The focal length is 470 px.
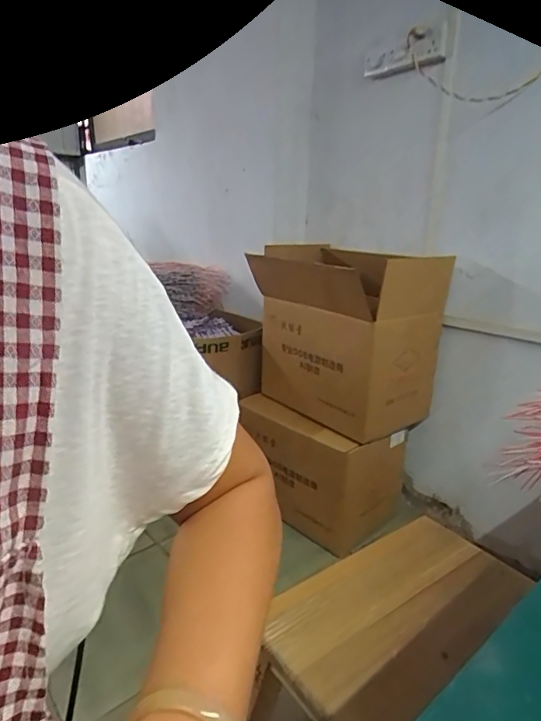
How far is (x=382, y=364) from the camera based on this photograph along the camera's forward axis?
49.99 inches

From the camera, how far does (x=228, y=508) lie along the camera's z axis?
1.118 feet

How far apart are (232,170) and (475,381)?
3.685ft

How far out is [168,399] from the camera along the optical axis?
11.12 inches

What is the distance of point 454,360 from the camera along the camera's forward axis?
1392mm

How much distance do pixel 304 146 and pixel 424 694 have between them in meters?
1.590

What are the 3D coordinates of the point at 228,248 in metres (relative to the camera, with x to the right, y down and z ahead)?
(-0.157, -0.417, 1.754)

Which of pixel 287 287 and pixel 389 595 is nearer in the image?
pixel 389 595

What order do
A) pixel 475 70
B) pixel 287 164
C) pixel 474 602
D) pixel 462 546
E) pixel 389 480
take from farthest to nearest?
pixel 287 164
pixel 389 480
pixel 475 70
pixel 462 546
pixel 474 602

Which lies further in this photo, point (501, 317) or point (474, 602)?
point (501, 317)

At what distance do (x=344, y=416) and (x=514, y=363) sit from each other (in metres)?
0.448

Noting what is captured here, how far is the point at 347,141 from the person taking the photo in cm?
158.4

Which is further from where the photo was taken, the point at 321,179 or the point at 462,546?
the point at 321,179

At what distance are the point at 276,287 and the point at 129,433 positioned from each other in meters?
1.117

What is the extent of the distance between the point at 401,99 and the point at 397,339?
0.736 m

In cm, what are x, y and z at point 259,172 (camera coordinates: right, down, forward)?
(-4.0, -67.3, 168.8)

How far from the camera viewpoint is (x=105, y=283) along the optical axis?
0.232 metres

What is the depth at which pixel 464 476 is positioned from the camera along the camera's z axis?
141.7 centimetres

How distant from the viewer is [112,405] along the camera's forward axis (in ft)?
0.853

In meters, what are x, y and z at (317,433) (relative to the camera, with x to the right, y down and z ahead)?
(0.137, 0.212, 1.379)

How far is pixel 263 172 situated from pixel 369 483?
1120 mm

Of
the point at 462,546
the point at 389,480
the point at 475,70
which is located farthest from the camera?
the point at 389,480

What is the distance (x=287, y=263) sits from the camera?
1334 millimetres
